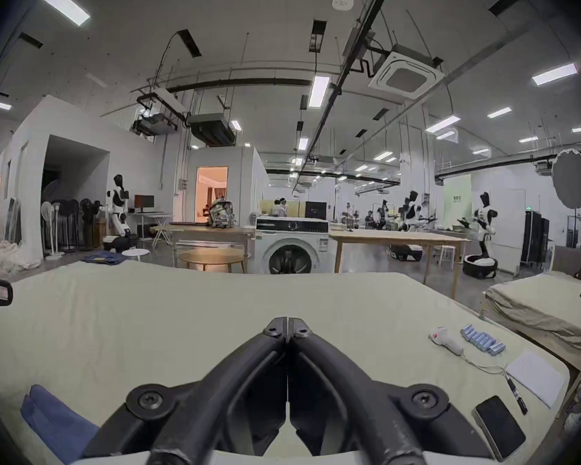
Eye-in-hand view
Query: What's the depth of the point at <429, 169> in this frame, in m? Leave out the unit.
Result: 5.612
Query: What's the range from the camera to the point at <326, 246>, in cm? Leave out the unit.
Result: 158.0
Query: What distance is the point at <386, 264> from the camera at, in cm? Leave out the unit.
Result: 387.7
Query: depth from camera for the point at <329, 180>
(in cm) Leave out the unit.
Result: 841.9
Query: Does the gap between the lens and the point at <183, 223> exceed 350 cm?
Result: No.
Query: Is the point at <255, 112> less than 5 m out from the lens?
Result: No.
